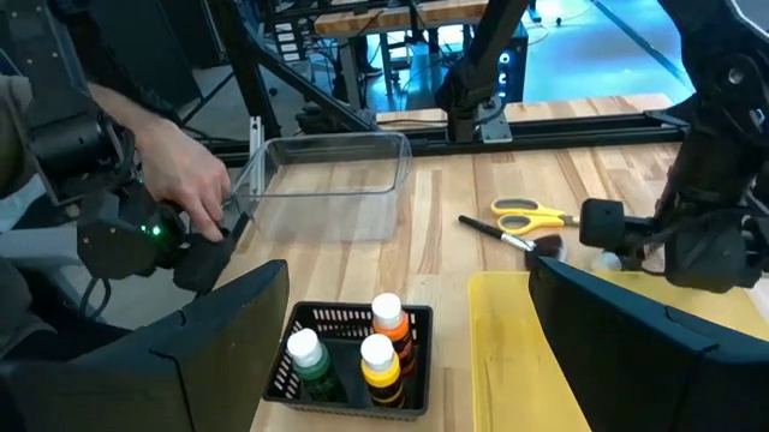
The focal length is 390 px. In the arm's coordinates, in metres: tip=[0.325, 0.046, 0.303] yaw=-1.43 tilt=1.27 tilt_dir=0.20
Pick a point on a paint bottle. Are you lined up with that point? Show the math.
Paint bottle: at (380, 365)
Going straight down, the gripper lands: below the image
Error right in the image ≈ -0.053 m
Error up in the image ≈ 0.105 m
Image right, in the arm's axes = (cos(yaw), sin(yaw)) = (cos(-1.43), sin(-1.43)) = (0.140, -0.990)
Image up, in the arm's axes = (-sin(yaw), cos(yaw)) = (0.990, 0.140)
Move = error right × image right + error up × image up = -0.053 × (0.140, -0.990) + 0.105 × (0.990, 0.140) = (0.097, 0.067) m
Goal = tip + move = (0.325, 0.046) + (0.097, 0.067) = (0.422, 0.113) m
Distance to move = √(0.097² + 0.067²) = 0.118 m
Lined up (within 0.02 m)? 0.118 ≥ 0.02, so no
